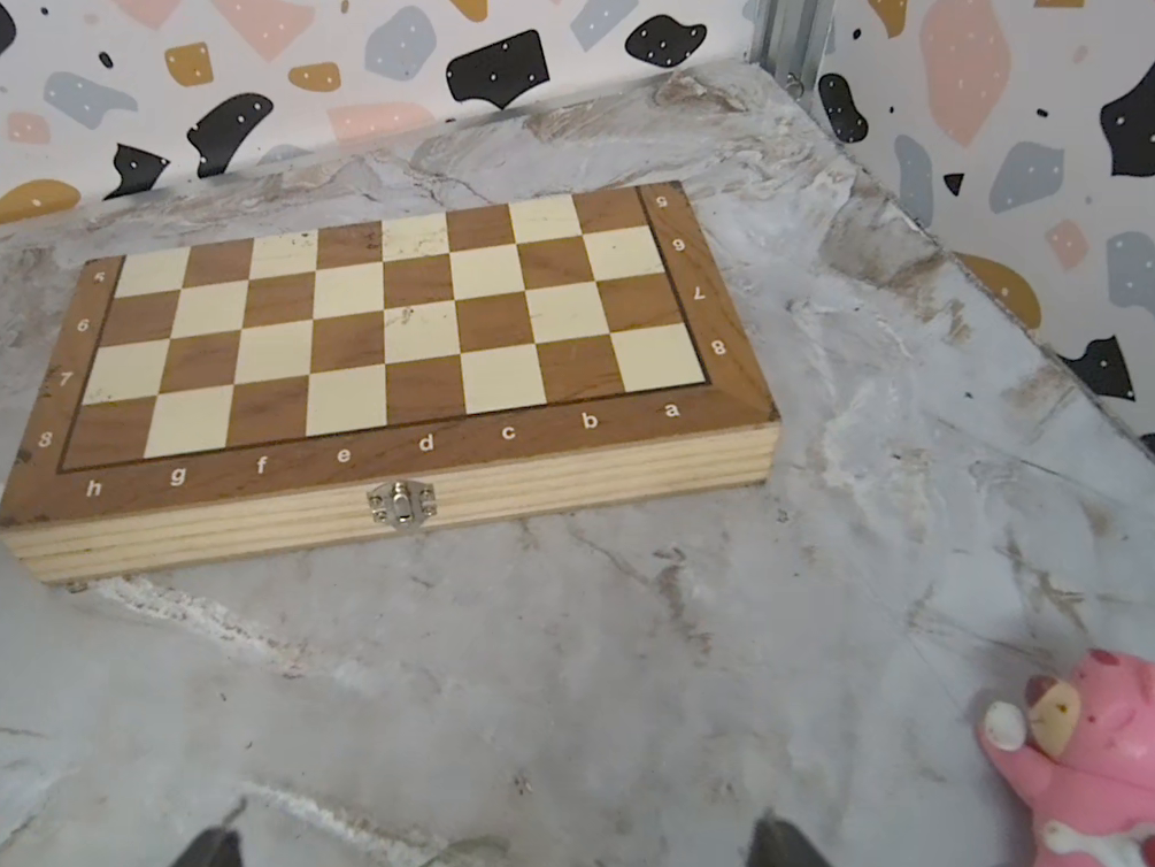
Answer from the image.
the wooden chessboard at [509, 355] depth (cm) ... 25.8
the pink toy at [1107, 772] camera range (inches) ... 6.8
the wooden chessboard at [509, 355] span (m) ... 0.238
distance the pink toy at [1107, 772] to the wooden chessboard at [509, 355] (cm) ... 18.3
